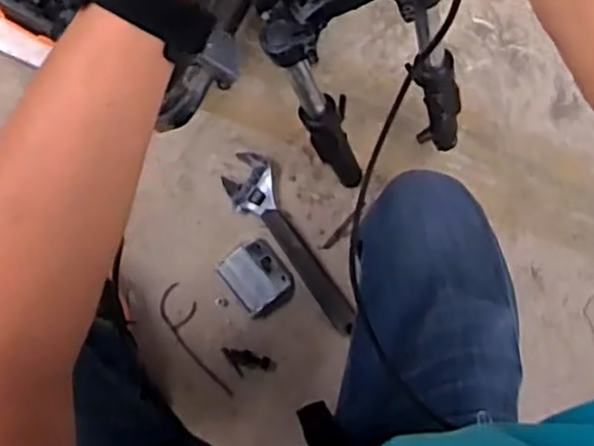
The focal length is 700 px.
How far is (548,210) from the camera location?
0.989 meters

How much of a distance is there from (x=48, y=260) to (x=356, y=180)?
69.5 centimetres

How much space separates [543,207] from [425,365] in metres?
0.449

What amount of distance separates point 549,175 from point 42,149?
82.4 centimetres

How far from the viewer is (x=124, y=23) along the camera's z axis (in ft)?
1.045

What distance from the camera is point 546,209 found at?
99.1 centimetres

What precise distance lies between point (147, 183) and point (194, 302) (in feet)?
0.603

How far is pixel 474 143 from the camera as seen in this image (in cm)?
101.1

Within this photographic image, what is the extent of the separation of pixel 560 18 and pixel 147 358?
0.735 metres

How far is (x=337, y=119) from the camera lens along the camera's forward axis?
82.0cm

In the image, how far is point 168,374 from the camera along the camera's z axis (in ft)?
3.134

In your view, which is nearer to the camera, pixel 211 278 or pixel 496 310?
pixel 496 310

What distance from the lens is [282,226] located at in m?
0.972

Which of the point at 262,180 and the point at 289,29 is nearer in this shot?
the point at 289,29

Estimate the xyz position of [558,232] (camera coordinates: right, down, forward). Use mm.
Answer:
(371, 14, 983)

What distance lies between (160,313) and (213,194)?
0.178m

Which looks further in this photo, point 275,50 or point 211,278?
point 211,278

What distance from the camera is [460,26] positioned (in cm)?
102.9

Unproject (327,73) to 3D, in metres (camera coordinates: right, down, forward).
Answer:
(0.044, -0.216, 1.017)

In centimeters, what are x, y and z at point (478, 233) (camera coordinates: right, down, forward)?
(18.6, 1.1, 71.4)

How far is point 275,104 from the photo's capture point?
0.990 metres
